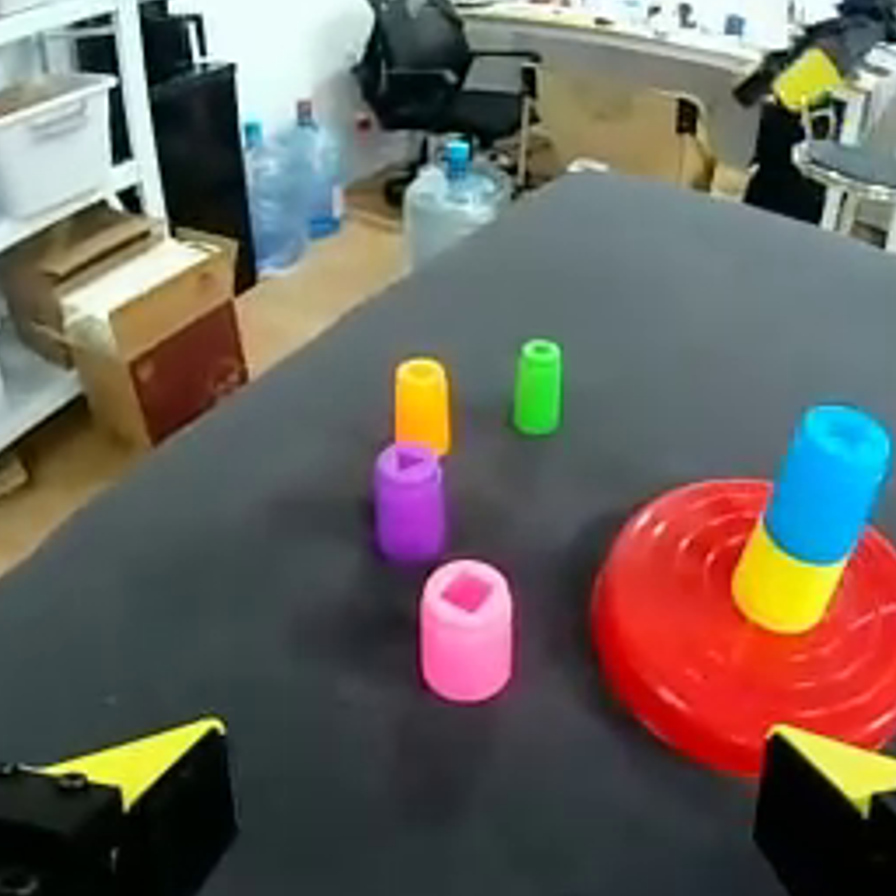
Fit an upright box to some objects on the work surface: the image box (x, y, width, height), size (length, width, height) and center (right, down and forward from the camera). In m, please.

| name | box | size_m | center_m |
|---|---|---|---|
| pink cup | [420, 560, 94, 144] | [0.038, 0.032, 0.056] | [0.008, 0.082, 0.310] |

